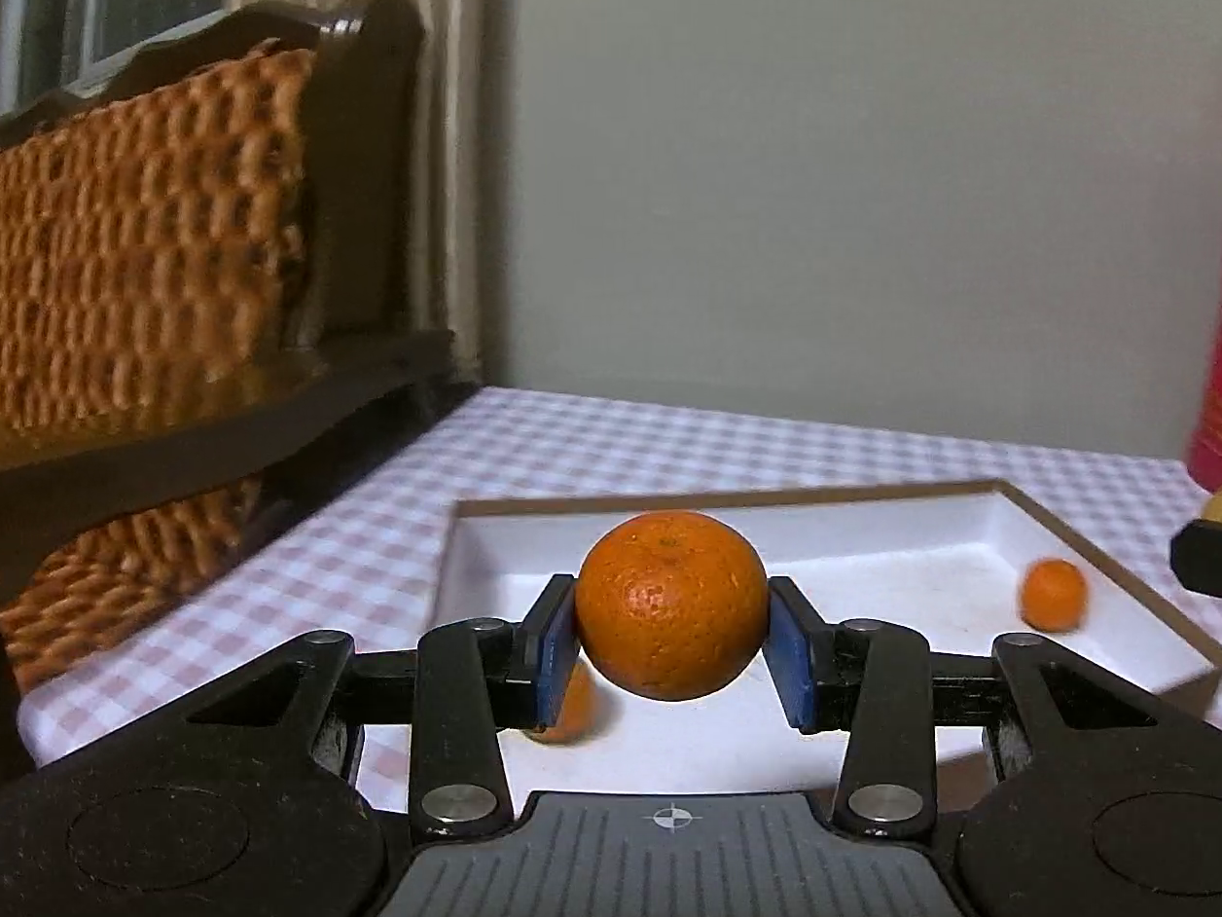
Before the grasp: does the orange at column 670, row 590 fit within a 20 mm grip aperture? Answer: no
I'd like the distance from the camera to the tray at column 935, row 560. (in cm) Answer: 41.2 cm
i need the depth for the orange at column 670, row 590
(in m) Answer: 0.130 m
